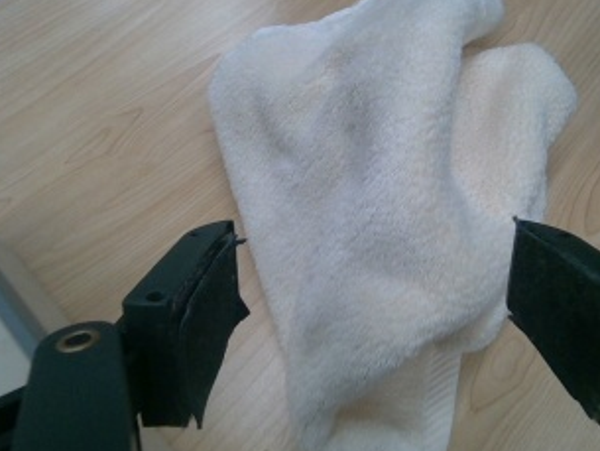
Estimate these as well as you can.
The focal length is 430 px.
(1) Is pixel (317, 430) nearer to the point the photo was taken from than pixel (122, 188)? (yes/no)
Solution: yes
(2) Is pixel (30, 174) further back in the scene than pixel (477, 385)? (yes/no)
Solution: yes
(3) From where this photo was taken, how far away is pixel (174, 71)? Tell me briefly.
Solution: 31.8cm.
(4) Estimate the distance between the camera and pixel (331, 146). Tell me briefly.
Solution: Roughly 21.1cm.
(5) distance from camera to pixel (111, 308)? Tell me briefly.
Solution: That's 23.6cm.
(6) Based on this photo, what's the distance between pixel (111, 308) and pixel (331, 146)? Tell me briefly.
Solution: Looks like 14.6cm.
